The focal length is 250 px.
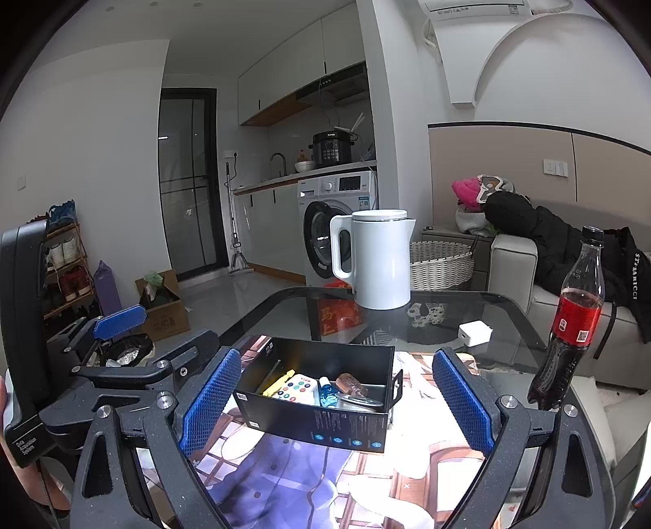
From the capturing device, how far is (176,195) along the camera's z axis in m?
2.032

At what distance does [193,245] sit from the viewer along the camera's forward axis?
2.279 meters

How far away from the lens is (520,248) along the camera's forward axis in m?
0.735

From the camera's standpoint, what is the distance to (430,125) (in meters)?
1.427

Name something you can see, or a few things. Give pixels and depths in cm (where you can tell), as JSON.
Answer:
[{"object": "white kettle", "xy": [376, 265], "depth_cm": 55.8}, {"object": "cola bottle", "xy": [570, 322]}, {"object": "black open box", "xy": [322, 415], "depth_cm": 22.2}, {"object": "small brown bottle", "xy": [352, 385], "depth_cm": 31.1}, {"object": "printed mat", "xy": [285, 468], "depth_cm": 21.4}, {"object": "small white charger", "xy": [474, 334], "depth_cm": 40.0}]

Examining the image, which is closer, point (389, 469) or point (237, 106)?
point (389, 469)

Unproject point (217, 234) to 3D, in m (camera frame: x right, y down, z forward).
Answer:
(-1.278, -0.509, 2.425)

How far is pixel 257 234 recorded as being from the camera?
2372 mm

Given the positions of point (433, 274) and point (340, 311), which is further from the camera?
point (433, 274)

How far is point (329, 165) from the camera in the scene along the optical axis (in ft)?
5.069

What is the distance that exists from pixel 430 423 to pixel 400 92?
5.109 ft

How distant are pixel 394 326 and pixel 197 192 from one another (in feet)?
8.265

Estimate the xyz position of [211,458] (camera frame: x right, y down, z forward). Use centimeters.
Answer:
(-15.0, 21.2, 21.5)

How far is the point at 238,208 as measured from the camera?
2.460 metres

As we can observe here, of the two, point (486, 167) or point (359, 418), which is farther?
point (486, 167)

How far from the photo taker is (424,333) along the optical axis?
0.466m

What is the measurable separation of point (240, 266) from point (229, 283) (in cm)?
38.3

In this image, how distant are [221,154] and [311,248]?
1.683 metres
